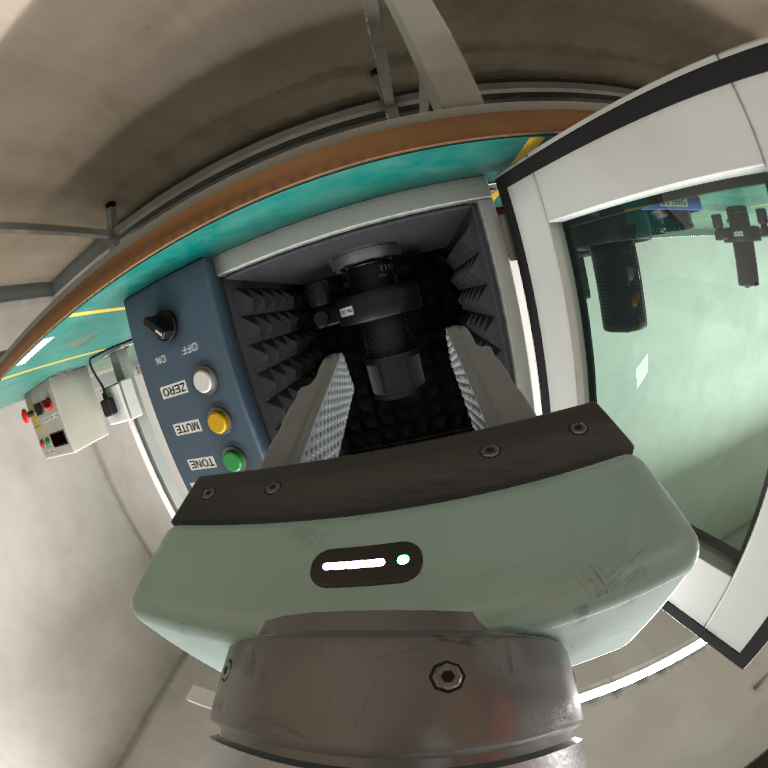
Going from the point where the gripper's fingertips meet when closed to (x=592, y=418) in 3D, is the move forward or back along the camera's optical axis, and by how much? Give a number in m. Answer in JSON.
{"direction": "back", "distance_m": 0.120}

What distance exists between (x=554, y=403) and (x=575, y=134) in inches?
7.99

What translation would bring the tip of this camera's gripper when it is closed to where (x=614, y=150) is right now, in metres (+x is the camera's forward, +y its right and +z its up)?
(-0.067, 0.117, 0.112)

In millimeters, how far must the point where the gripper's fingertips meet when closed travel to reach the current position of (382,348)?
180

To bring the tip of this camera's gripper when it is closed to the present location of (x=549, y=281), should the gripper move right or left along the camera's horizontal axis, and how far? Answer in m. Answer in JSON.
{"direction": "right", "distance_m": 0.113}

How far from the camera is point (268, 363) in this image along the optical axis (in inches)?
13.57

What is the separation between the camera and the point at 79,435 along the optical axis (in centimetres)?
55.6

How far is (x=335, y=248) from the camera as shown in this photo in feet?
0.991

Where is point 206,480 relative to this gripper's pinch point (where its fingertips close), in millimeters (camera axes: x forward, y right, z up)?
(-102, -58, -41)

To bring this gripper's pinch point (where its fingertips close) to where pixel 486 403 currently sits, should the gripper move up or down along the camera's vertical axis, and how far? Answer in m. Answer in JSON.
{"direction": "down", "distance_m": 0.020}

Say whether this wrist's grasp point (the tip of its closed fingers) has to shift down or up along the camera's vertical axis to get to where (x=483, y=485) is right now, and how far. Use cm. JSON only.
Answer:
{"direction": "down", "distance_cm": 3.3}

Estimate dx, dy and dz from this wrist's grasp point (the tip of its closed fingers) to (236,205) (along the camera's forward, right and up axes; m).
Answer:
(0.008, -0.110, 0.110)

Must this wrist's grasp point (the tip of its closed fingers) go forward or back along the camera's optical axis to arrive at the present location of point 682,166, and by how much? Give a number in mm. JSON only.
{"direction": "back", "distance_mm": 100}

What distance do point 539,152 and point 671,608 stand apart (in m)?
0.335

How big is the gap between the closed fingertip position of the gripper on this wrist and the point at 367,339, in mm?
190

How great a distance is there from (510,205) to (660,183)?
0.132 metres

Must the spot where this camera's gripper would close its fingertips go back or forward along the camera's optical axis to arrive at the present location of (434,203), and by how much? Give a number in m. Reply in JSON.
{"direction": "forward", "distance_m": 0.061}

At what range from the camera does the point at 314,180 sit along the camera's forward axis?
18.7cm

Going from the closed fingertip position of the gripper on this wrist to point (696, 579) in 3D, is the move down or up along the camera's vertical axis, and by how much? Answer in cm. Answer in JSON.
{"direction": "down", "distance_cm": 13.9}

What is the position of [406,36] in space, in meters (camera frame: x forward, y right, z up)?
(0.204, 0.023, 0.349)
